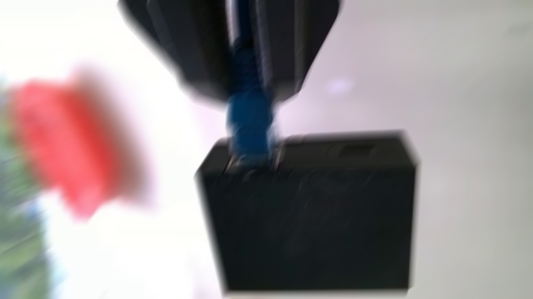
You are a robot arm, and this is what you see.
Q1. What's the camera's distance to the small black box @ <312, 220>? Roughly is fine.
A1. 10 centimetres.

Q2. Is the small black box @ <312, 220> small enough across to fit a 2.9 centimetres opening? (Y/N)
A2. N.

